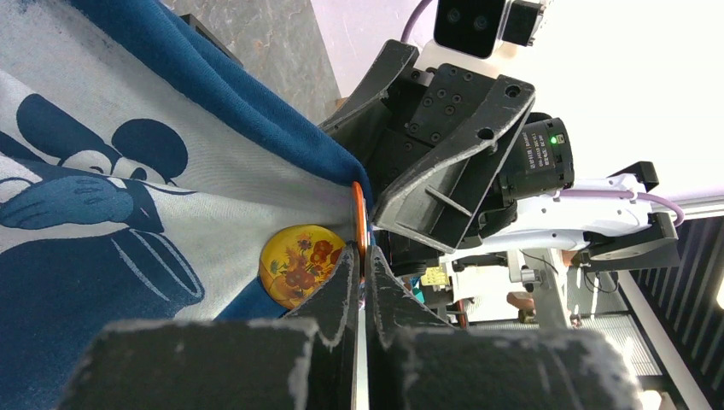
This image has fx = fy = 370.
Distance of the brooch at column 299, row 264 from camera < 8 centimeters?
nope
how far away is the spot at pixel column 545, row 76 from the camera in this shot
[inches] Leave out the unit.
26.2
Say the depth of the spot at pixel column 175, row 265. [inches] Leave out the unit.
7.6
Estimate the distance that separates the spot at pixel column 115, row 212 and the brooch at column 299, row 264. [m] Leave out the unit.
0.094
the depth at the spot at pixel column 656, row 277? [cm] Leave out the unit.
367.5
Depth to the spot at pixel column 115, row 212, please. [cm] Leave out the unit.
17.9
